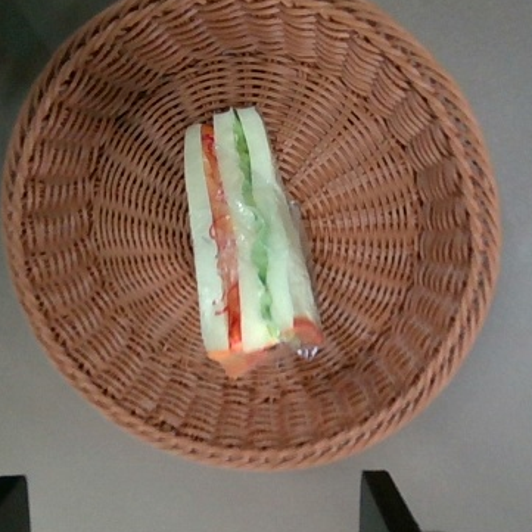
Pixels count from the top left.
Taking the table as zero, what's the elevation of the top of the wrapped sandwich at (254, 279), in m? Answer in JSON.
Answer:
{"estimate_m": 0.133}
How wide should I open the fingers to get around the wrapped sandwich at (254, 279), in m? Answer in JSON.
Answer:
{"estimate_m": 0.055}
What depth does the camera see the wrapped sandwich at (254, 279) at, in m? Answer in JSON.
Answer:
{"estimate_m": 0.274}
